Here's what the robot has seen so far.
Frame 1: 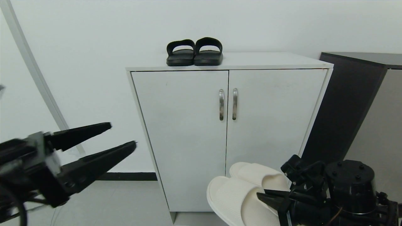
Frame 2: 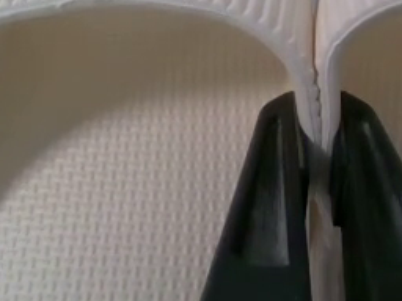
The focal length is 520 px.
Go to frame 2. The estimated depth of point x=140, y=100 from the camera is 0.163 m.
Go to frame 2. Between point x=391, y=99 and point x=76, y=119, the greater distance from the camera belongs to point x=76, y=119.
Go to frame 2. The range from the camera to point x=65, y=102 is 0.174 m.
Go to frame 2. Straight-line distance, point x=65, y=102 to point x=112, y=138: 0.021 m.
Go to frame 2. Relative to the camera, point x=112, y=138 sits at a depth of 0.168 m.
